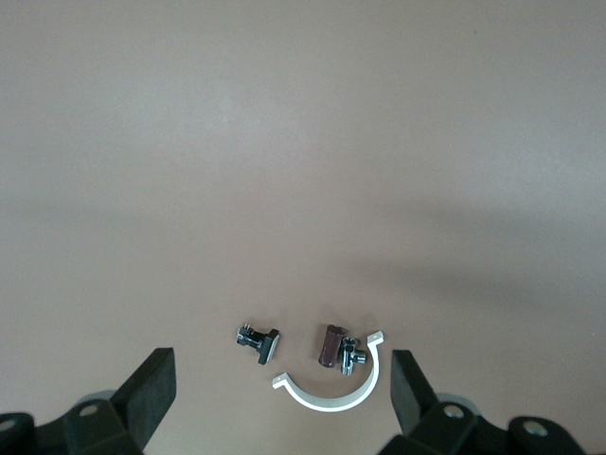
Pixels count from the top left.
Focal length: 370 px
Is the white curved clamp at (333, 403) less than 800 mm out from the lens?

yes

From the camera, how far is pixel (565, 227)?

537 mm

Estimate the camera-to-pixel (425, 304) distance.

576 mm

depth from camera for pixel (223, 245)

586 mm

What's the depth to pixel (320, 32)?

516 mm

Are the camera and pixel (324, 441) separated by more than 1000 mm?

no

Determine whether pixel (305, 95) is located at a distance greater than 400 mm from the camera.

yes

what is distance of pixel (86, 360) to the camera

646 mm

